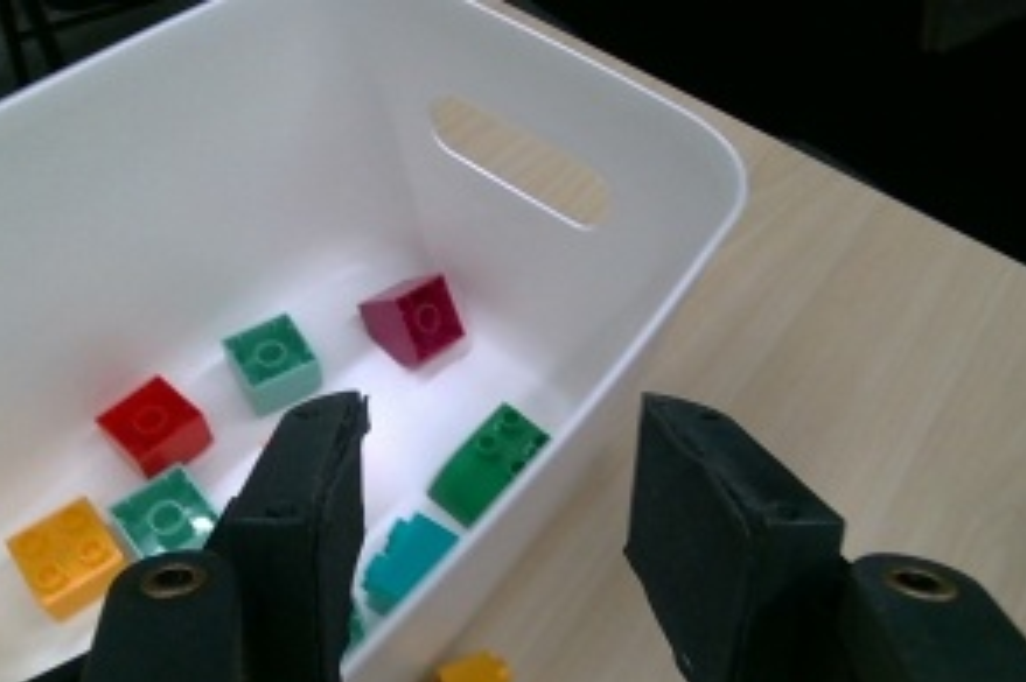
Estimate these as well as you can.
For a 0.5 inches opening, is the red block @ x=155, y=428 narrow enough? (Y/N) N
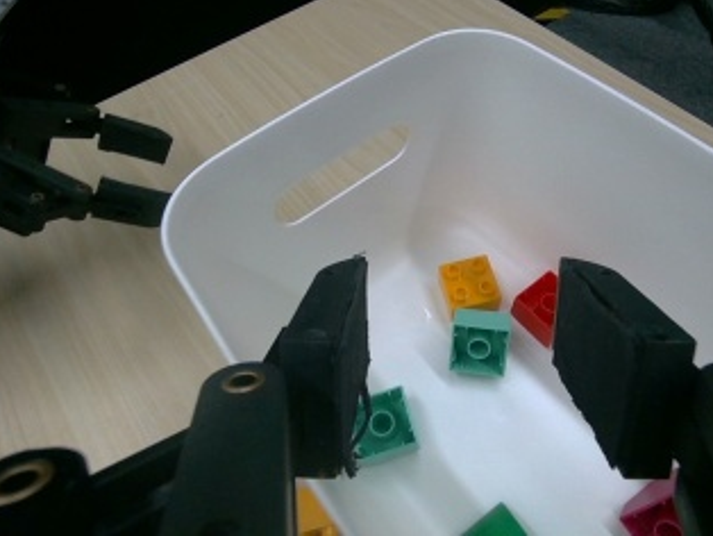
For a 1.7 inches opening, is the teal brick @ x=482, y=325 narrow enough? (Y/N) Y
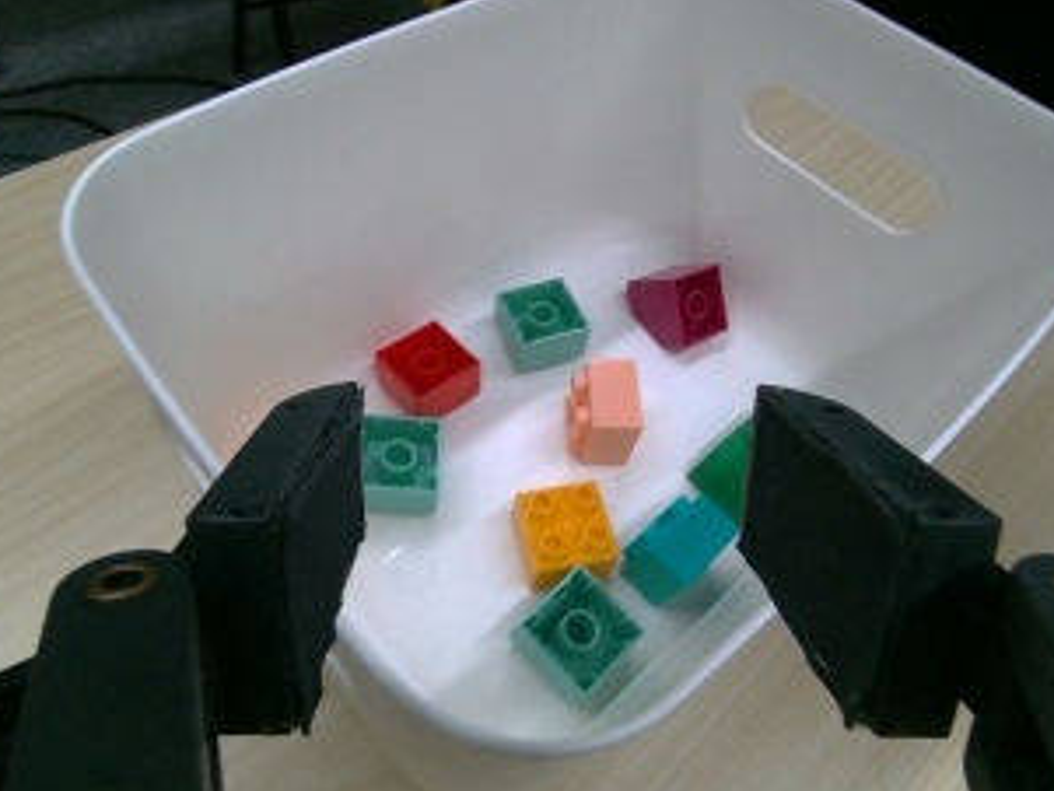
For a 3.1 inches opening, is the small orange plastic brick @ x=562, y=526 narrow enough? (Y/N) Y
